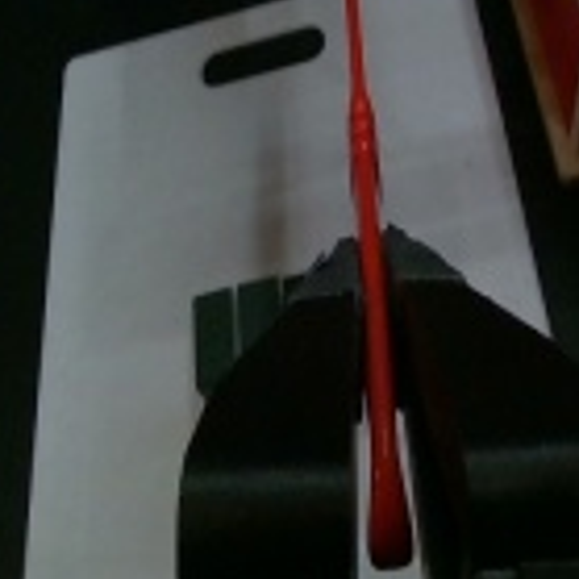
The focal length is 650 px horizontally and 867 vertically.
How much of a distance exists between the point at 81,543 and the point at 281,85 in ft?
0.685

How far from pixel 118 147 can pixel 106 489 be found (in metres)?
0.149

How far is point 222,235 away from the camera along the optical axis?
1.172 feet

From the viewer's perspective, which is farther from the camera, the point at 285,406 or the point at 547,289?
the point at 547,289

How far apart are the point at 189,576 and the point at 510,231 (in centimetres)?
27.9

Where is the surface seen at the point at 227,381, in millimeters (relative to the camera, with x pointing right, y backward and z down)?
(-8, -89, 9)

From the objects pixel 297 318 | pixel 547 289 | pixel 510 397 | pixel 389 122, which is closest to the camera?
pixel 510 397

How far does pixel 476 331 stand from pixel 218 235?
274 millimetres

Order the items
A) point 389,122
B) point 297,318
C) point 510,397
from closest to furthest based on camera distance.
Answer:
point 510,397, point 297,318, point 389,122

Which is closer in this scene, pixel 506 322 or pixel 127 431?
pixel 506 322

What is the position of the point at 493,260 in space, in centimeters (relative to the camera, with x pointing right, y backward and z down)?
(10.2, -31.9, -1.1)

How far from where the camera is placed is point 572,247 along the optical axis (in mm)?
313

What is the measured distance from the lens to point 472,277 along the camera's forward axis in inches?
12.58

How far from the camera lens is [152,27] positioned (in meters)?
0.416

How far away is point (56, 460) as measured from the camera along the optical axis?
1.110 ft

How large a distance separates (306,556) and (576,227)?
0.284m

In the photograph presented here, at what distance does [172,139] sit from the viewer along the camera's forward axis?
1.261 feet

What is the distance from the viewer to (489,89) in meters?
0.349

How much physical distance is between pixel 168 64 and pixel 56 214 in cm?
9.5

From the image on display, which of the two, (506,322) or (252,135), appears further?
(252,135)

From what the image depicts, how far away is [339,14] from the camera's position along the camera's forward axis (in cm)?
38.7

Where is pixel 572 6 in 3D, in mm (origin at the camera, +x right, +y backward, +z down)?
(128, -276, -95)

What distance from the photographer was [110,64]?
1.353 feet
